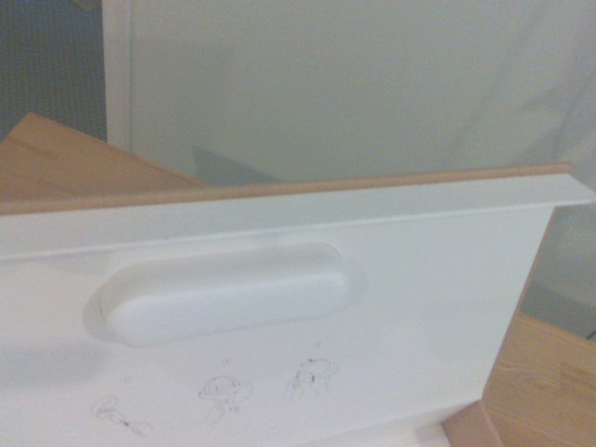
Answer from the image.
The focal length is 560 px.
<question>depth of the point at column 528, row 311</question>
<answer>107.3 cm</answer>
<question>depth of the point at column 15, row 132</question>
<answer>60.6 cm</answer>
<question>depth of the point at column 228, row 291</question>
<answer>26.5 cm</answer>
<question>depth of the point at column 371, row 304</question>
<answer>33.2 cm</answer>
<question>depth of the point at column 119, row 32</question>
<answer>89.8 cm</answer>
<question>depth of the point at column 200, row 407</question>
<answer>33.6 cm</answer>
